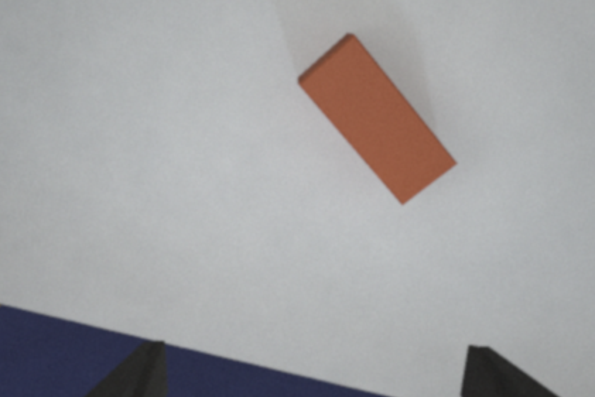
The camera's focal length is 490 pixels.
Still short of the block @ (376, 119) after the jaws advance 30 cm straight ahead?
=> no
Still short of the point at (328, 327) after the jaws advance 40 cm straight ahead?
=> no
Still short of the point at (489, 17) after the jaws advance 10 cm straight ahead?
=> yes
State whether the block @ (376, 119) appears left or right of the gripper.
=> right
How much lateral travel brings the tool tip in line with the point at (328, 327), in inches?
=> 1.2 right
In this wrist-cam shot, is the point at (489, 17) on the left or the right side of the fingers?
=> right
